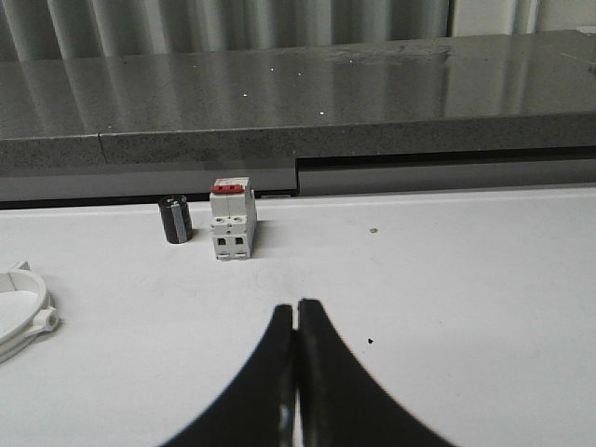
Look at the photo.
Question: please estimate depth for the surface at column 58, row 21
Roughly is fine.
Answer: 106 cm.

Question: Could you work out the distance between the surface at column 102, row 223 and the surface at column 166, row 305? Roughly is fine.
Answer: 19 cm.

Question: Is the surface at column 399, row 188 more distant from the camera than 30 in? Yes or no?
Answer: No.

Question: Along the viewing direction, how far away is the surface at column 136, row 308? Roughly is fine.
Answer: 41 cm.

